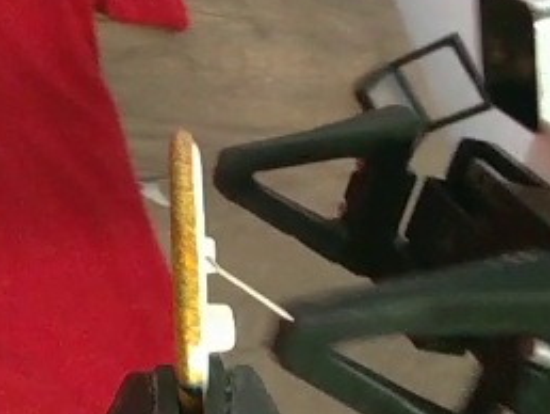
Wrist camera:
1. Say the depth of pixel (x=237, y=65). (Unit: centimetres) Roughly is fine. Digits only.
56
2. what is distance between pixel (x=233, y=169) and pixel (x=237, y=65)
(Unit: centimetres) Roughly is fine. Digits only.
27
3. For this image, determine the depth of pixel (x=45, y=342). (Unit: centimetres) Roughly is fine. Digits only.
37
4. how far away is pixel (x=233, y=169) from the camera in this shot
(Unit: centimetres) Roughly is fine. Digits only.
30
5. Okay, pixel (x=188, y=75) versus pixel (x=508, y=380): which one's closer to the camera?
pixel (x=508, y=380)
